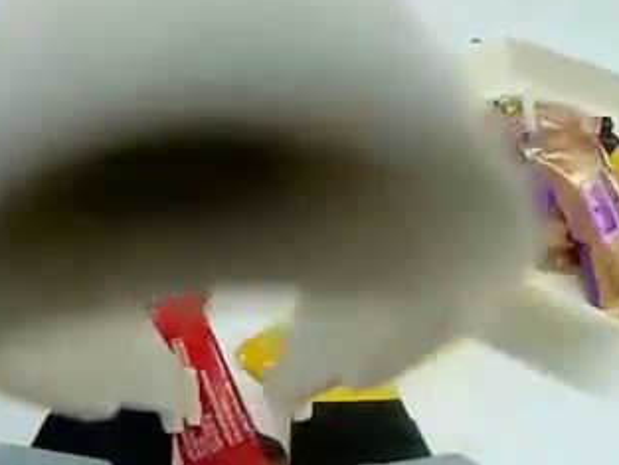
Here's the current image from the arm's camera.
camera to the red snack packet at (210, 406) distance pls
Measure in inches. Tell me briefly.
Looks like 5.0 in.
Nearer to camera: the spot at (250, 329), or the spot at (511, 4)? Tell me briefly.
It looks like the spot at (250, 329) is nearer.
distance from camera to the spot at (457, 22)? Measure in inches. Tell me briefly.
Maybe 14.4 in.
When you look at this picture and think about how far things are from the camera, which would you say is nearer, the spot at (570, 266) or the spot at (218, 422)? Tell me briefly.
The spot at (218, 422).
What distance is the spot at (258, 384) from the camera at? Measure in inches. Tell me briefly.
That's 6.1 in.
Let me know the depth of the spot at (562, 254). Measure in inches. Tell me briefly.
About 6.3 in.
